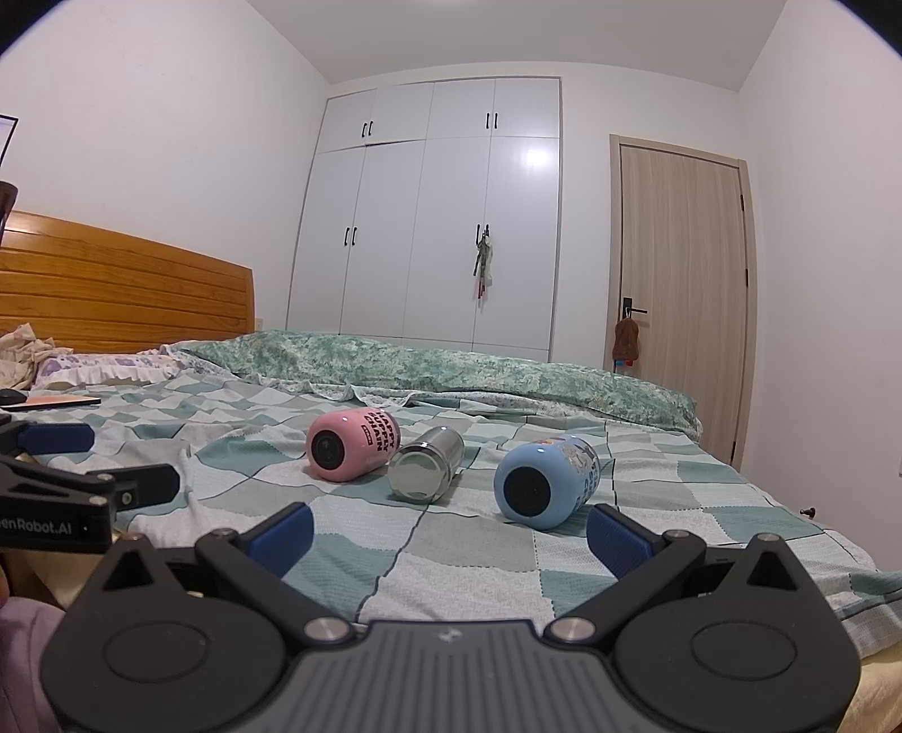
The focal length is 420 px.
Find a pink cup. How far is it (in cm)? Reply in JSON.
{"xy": [353, 446], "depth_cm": 45.3}
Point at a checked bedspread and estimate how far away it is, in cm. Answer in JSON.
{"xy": [480, 564], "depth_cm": 27.6}
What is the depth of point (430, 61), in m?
2.224
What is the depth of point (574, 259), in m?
2.183
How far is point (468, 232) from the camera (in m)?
2.312
